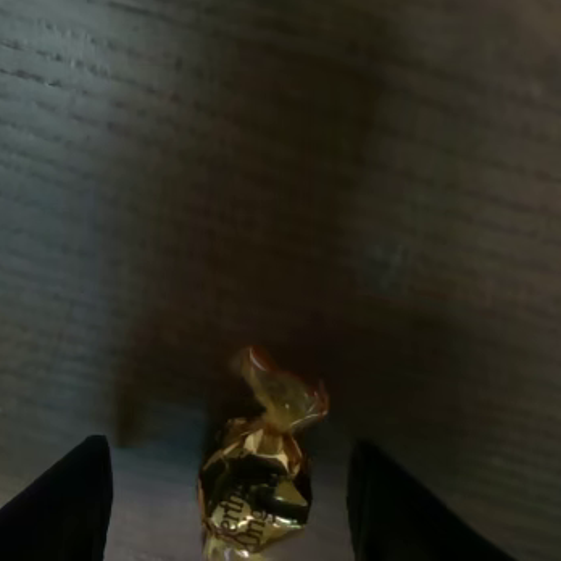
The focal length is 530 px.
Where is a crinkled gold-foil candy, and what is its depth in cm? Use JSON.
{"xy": [252, 479], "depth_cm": 9.1}
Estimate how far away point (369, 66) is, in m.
0.085
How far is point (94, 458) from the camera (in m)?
0.085
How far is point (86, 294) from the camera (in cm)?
9.7
